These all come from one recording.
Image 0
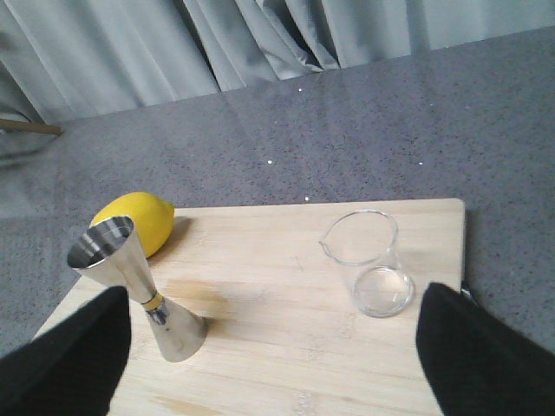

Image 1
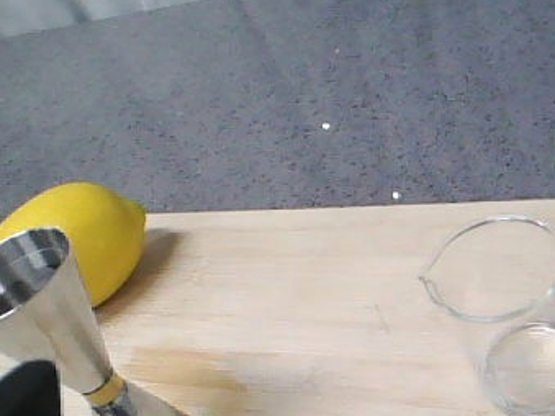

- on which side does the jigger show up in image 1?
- left
